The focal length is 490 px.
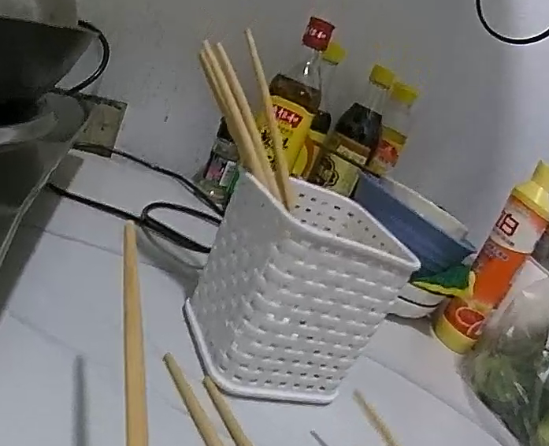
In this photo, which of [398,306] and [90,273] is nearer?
[90,273]

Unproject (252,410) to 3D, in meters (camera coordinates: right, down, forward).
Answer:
(-0.011, 0.112, 0.278)

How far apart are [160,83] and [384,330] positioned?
41.0 cm

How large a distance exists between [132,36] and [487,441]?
602 mm

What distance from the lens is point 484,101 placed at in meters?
0.734

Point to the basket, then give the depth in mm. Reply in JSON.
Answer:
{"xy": [297, 298], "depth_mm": 263}

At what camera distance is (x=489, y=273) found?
1.651 feet

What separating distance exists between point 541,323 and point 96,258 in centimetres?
43.5

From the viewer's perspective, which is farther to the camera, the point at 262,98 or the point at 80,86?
the point at 80,86

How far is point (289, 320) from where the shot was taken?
0.883ft

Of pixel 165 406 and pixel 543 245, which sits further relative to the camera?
pixel 543 245

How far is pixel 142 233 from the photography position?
437 millimetres

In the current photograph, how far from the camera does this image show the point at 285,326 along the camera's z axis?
270 millimetres

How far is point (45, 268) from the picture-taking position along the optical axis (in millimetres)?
318

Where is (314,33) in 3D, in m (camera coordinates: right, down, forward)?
(0.057, -0.218, 0.530)

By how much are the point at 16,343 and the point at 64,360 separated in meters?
0.030

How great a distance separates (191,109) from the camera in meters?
0.640

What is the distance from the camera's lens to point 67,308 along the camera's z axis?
0.943 feet
